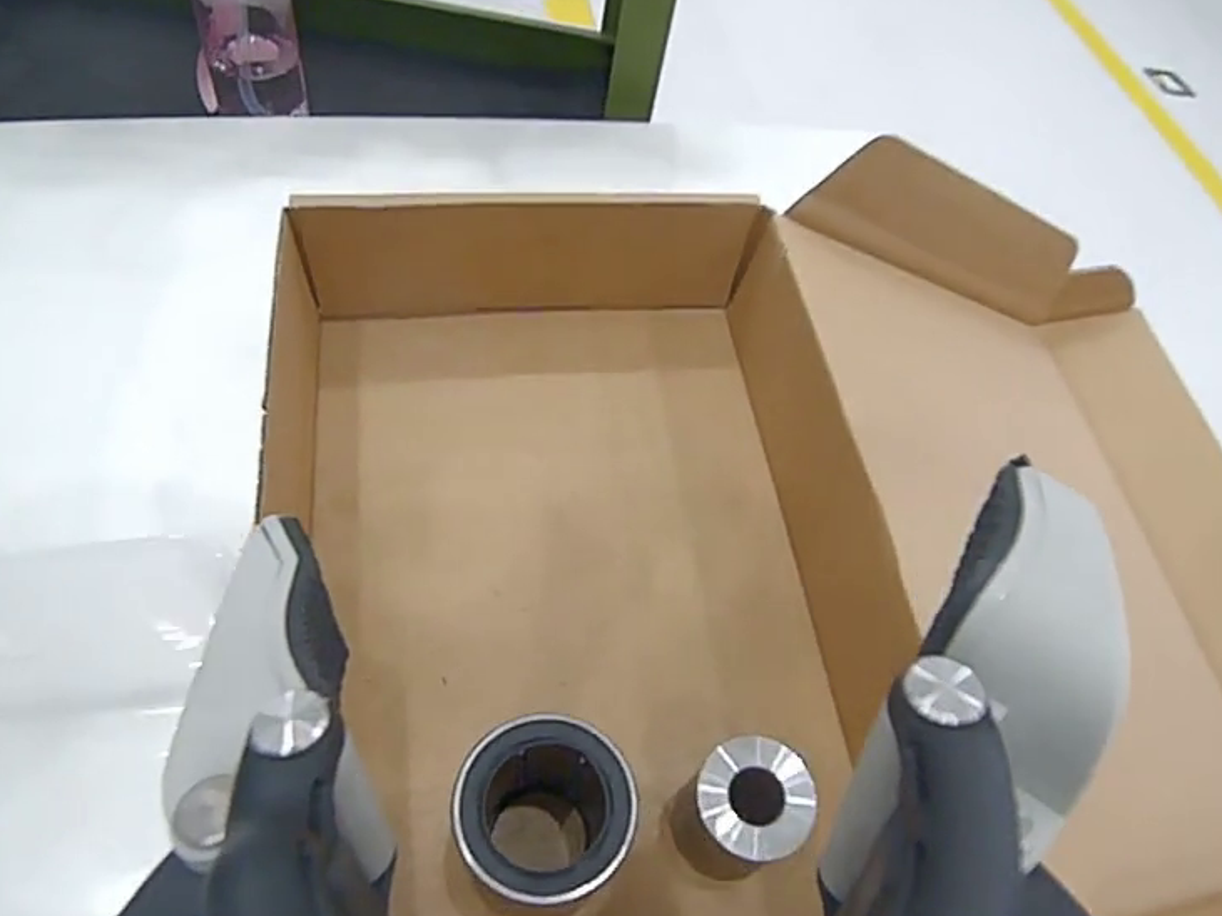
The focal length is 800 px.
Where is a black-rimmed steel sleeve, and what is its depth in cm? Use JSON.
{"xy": [545, 806], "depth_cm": 27.5}
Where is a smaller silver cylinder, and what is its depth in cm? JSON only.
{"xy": [751, 798], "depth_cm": 25.9}
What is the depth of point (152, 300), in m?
0.380
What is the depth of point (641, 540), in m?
0.347
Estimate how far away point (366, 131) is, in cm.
45.6
